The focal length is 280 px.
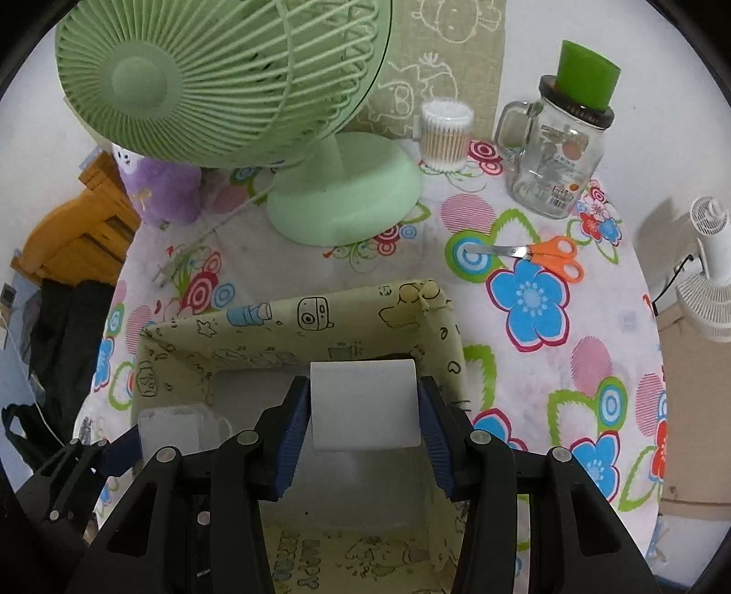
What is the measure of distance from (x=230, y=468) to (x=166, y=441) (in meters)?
0.088

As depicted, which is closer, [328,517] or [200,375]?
[328,517]

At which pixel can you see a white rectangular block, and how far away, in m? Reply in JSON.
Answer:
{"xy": [364, 404], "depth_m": 0.109}

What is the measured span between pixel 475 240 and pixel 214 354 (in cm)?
23.8

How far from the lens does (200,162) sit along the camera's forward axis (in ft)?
0.447

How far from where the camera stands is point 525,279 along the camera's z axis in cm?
22.3

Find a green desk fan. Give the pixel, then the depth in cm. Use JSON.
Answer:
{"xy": [319, 201], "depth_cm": 26.1}

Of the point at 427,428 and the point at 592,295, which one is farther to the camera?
the point at 592,295

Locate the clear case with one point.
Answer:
(171, 427)

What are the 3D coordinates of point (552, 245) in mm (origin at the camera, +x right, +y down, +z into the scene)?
(189, -67, 230)

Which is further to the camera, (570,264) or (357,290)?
(570,264)

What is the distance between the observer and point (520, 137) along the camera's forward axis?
0.684 feet

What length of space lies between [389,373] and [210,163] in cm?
16.4

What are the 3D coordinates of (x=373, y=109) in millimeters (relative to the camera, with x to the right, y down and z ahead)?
(13, -251, 283)

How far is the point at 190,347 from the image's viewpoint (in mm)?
158

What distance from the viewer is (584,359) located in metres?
0.188

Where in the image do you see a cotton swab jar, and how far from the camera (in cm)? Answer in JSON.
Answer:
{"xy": [445, 133], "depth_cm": 23.1}

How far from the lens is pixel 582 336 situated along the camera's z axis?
0.195m

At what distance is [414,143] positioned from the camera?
0.306 m

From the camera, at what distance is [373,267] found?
0.247m

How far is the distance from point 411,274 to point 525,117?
0.192 meters
